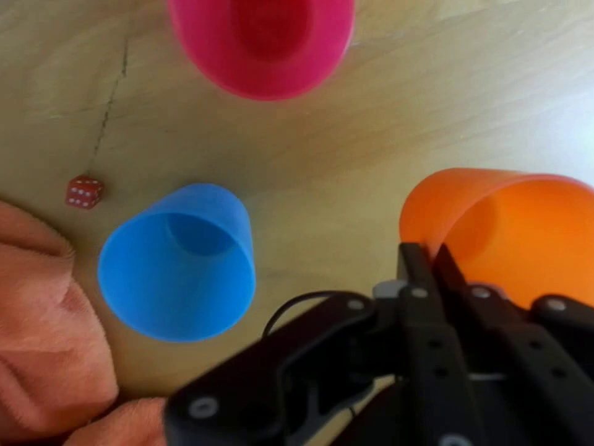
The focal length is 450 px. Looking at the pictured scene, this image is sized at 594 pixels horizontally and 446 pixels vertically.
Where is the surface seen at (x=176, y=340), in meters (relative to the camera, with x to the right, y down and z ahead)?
(-0.064, 0.063, 0.249)

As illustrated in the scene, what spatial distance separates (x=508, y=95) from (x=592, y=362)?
225 millimetres

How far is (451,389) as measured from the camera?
80mm

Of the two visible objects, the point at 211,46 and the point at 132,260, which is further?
the point at 132,260

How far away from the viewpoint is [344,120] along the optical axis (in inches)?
11.42

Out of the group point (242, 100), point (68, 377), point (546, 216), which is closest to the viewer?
point (546, 216)

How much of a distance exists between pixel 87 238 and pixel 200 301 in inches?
3.91

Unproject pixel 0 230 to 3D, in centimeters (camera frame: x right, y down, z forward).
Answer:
(-18.4, 0.5, 30.2)

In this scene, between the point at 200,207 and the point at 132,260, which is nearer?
the point at 200,207

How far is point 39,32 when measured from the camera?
27.2 cm

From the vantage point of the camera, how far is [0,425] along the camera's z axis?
34.1cm

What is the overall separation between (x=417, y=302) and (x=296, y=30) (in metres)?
0.203

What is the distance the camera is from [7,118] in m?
0.290

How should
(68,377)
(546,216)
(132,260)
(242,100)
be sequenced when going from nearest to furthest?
(546,216) < (132,260) < (242,100) < (68,377)

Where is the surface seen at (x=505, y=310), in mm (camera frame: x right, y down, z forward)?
(55, 23, 115)

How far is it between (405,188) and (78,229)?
0.221 metres

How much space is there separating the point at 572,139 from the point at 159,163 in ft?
0.904

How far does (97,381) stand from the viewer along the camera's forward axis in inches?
13.27

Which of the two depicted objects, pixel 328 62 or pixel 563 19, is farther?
pixel 563 19

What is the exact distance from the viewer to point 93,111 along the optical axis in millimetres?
288

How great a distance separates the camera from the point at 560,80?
0.280m

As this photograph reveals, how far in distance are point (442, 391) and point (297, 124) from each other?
0.233 meters

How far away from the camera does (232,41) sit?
0.267m
